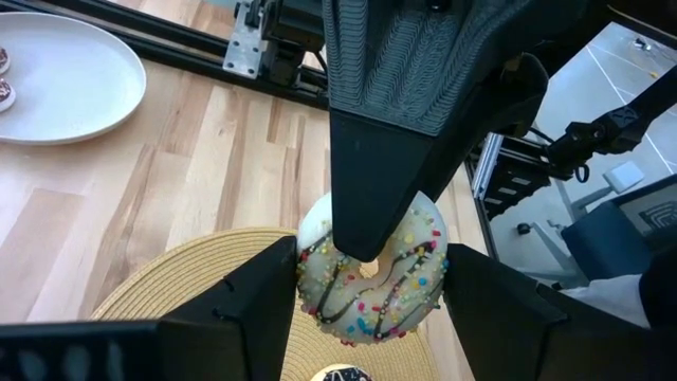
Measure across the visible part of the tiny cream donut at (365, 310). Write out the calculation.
True size: about 4.2 cm
Edge pixels: (297, 270), (446, 267)
Size in the image = sqrt((446 - 297)^2 + (270 - 267)^2) = 149 px
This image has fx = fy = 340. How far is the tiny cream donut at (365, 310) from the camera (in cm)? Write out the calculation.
Distance = focal length * true size / size in the image = 340 * 4.2 / 149 = 9.6 cm
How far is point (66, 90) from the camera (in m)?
0.398
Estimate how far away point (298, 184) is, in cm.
46.6
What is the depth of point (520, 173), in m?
0.702
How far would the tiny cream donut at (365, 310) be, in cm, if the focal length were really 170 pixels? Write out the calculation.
Distance = focal length * true size / size in the image = 170 * 4.2 / 149 = 4.8 cm
